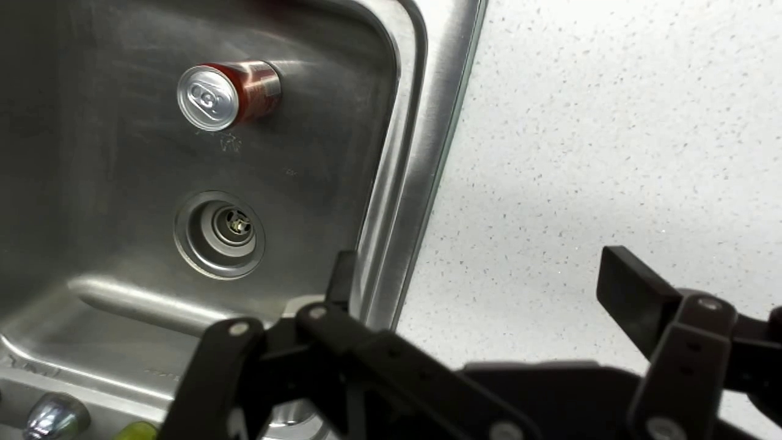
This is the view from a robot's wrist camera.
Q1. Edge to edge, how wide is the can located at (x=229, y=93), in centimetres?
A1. Around 5.6 cm.

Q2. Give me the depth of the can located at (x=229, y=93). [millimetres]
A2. Around 370 mm.

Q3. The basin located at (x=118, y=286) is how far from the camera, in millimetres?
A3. Around 548 mm.

